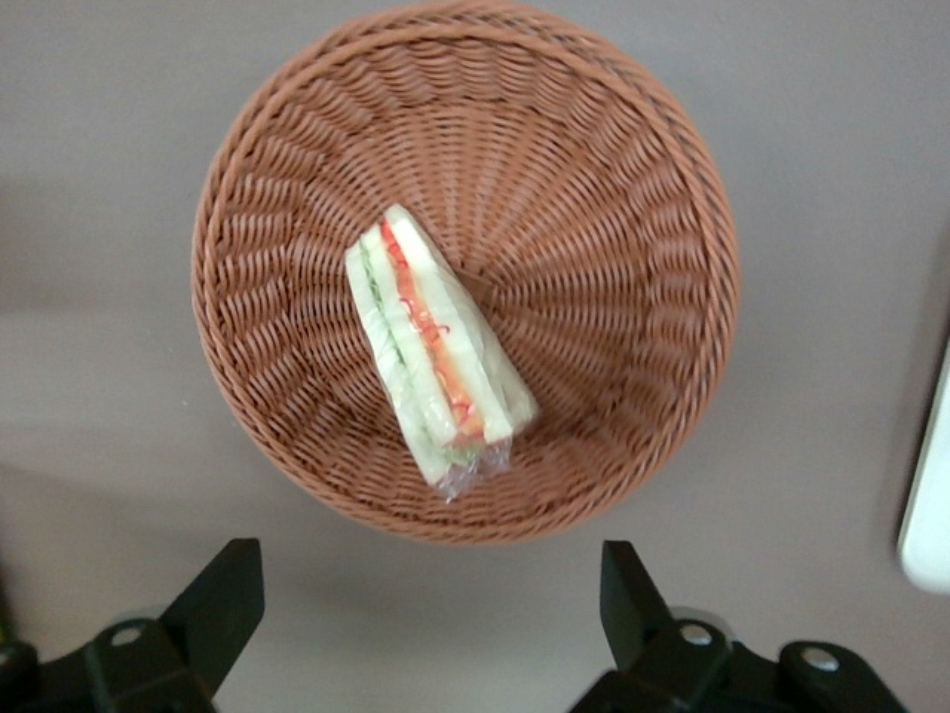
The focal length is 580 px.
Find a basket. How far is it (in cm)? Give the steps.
Position in the image: (594, 193)
Opposite edges: (307, 50), (624, 494)
Span in pixels = √((624 − 307)² + (494 − 50)²) = 546 px
Real span ≈ 28.8 cm
Distance from the camera = focal length × real span ÷ span in pixels = 580 × 28.8 ÷ 546 = 30.6 cm
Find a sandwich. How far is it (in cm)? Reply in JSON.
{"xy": [434, 349], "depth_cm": 27.6}
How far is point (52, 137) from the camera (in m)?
0.346
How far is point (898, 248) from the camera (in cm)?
33.9
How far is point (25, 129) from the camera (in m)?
0.345
